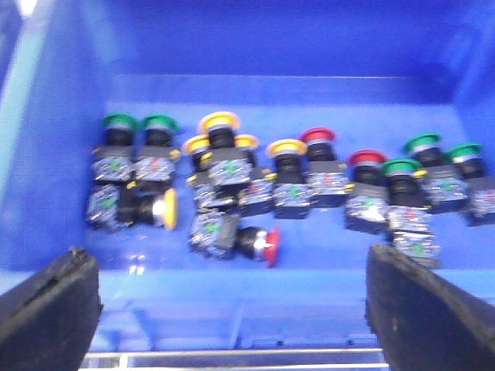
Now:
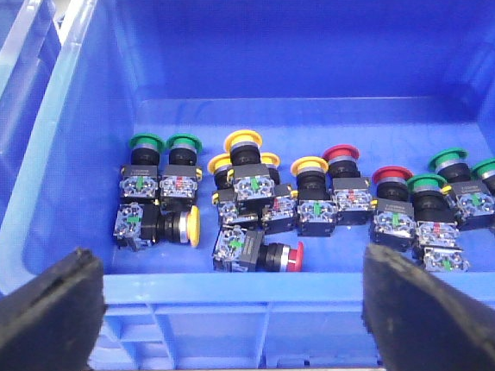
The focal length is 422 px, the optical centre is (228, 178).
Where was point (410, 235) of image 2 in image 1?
[382, 220]
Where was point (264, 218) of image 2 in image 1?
[241, 202]
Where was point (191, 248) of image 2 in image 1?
[168, 231]
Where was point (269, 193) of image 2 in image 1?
[246, 178]
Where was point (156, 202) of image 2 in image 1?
[132, 184]
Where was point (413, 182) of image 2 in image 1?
[388, 166]
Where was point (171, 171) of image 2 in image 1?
[146, 152]
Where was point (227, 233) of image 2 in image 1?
[204, 216]
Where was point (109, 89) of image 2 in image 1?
[80, 66]
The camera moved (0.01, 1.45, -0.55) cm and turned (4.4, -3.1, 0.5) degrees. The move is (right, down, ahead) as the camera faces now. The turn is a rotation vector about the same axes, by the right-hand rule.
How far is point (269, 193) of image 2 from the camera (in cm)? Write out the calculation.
In image 1: (246, 178)
Lens distortion: small
With the camera's turn undone = (246, 178) rotated by (-4.4, 3.1, -0.5) degrees = (269, 210)
Shift in y = 210 - 193 = 17 px
Pixels from centre = 210 - 178 = 32 px
Depth = (focal length · move down - pixels from centre · move ahead) / shift = (422 · 1.45 - 32 · (-0.55)) / 17 = (611.9 - (-17.6)) / 17 = 629.5 / 17 = 37.0 cm
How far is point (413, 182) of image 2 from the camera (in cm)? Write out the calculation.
In image 1: (388, 166)
Lens distortion: small
With the camera's turn undone = (388, 166) rotated by (-4.4, 3.1, -0.5) degrees = (415, 197)
Shift in y = 197 - 182 = 15 px
Pixels from centre = 197 - 178 = 19 px
Depth = (focal length · move down - pixels from centre · move ahead) / shift = (422 · 1.45 - 19 · (-0.55)) / 15 = (611.9 - (-10.45)) / 15 = 622.35 / 15 = 41.5 cm
